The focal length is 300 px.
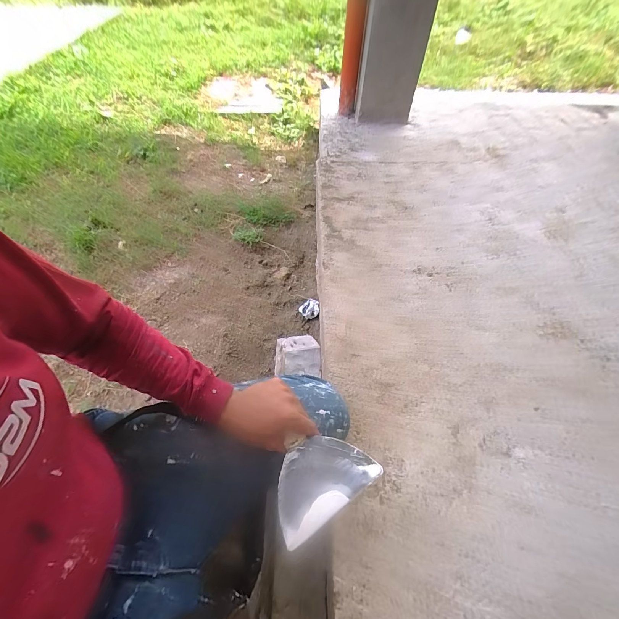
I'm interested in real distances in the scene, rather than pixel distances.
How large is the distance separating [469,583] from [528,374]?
0.43 metres

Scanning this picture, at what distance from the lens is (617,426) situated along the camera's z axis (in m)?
0.61

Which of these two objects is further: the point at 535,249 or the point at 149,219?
the point at 149,219

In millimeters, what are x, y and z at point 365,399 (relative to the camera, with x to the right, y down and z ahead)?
(119, 192, 632)

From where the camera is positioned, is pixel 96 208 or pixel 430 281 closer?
pixel 430 281

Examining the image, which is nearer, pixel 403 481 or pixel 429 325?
pixel 403 481

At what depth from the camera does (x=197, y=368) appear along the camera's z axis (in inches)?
16.79

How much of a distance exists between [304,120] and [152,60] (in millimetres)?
1228

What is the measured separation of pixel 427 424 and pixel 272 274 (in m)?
0.68

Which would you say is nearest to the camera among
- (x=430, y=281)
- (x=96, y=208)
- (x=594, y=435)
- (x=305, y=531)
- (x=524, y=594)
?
(x=305, y=531)

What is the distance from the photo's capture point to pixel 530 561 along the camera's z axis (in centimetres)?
47.4

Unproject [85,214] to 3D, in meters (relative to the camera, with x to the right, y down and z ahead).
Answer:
(-0.884, -0.374, 1.168)

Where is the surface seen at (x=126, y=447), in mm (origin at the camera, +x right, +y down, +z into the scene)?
(-253, 191, 411)

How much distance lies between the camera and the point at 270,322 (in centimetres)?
89.5

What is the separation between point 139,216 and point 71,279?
40.10 inches

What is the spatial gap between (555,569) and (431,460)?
0.724 feet

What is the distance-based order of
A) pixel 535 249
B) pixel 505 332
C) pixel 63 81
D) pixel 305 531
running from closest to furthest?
pixel 305 531 < pixel 505 332 < pixel 535 249 < pixel 63 81

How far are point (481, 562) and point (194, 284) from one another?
3.224ft

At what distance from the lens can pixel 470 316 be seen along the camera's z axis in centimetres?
77.0

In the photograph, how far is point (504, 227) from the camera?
1017 mm

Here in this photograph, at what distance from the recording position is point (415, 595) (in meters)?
0.45

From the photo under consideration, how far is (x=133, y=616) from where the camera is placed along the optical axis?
0.32 metres

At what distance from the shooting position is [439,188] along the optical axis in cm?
116.5
